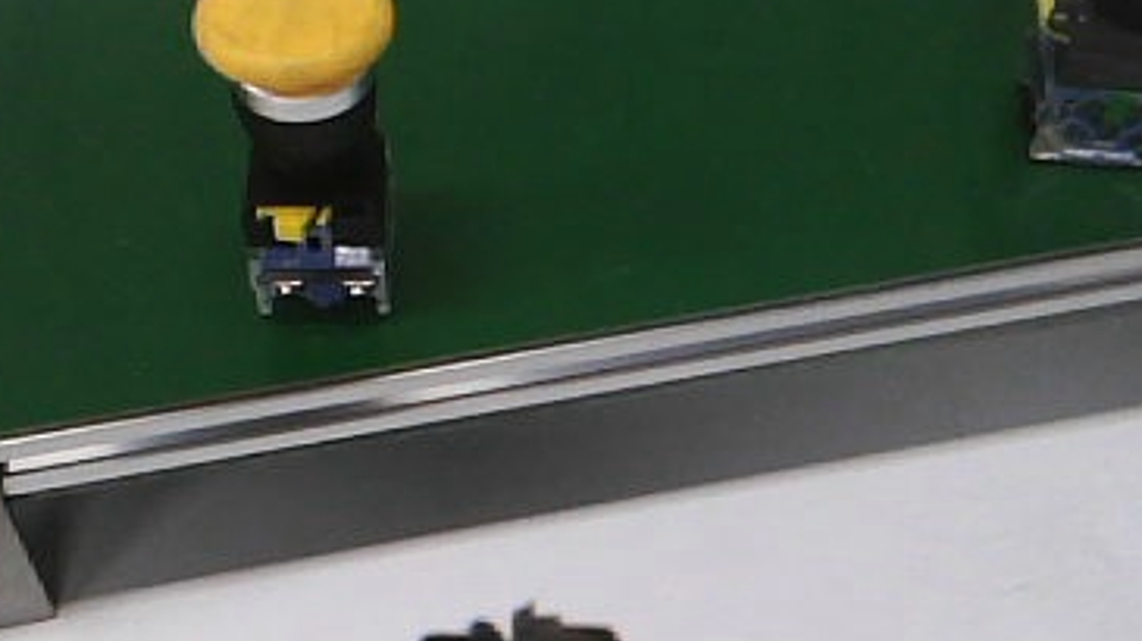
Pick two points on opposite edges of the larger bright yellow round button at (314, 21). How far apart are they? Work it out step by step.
Physical size ≈ 3.8 cm
Edge pixels: (192, 21), (392, 21)
Size in pixels = 392 − 192 = 200 px
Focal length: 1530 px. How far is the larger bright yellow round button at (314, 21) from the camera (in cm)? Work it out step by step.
Depth = focal length × physical size ÷ size in pixels = 1530 × 3.8 ÷ 200 = 29.1 cm
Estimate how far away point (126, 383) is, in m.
0.330
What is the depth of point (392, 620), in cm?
37.3
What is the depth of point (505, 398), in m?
0.344
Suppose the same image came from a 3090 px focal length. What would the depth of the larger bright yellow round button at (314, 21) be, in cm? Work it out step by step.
Depth = focal length × physical size ÷ size in pixels = 3090 × 3.8 ÷ 200 = 58.7 cm
